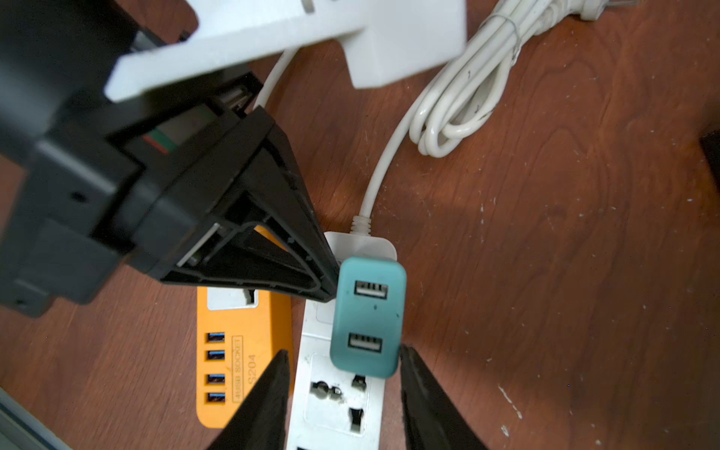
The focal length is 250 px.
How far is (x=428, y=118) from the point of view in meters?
0.145

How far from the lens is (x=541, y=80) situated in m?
0.168

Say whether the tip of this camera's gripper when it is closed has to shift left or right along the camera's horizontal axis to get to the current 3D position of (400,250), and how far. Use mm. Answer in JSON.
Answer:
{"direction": "right", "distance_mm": 33}

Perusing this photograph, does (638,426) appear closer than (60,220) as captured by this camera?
No

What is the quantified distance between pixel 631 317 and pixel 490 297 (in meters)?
0.074

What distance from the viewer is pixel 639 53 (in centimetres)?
16.0

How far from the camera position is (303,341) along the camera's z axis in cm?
13.9

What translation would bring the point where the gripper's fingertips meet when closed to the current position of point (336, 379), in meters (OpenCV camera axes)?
(-0.007, 0.023, 0.031)

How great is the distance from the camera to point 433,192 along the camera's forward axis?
0.169 meters

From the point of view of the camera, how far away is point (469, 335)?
0.155 meters

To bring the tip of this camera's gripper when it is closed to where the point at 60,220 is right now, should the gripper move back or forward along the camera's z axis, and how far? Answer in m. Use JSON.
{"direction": "back", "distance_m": 0.031}

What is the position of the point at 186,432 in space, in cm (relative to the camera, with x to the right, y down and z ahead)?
(-11.3, 13.7, 17.6)

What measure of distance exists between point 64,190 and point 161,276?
0.039 meters

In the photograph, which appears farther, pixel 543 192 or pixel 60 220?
pixel 543 192

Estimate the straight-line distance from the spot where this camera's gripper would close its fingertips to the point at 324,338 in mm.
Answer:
44

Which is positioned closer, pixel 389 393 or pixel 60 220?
pixel 60 220

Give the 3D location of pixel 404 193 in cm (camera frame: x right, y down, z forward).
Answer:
(3.8, -1.8, 17.2)

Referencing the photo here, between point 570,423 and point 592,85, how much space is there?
0.192 metres

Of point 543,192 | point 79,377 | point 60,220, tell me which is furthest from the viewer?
point 79,377

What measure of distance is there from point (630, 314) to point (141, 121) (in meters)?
0.240

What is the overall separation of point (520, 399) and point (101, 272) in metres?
0.204

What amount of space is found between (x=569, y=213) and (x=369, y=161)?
0.128m

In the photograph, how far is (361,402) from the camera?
0.120 metres

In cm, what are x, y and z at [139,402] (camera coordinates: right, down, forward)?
(-15.3, 12.3, 18.4)

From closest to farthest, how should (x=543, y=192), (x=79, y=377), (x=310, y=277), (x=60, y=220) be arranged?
(x=60, y=220) < (x=310, y=277) < (x=543, y=192) < (x=79, y=377)

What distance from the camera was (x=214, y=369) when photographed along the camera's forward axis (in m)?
0.146

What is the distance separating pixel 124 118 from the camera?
64 mm
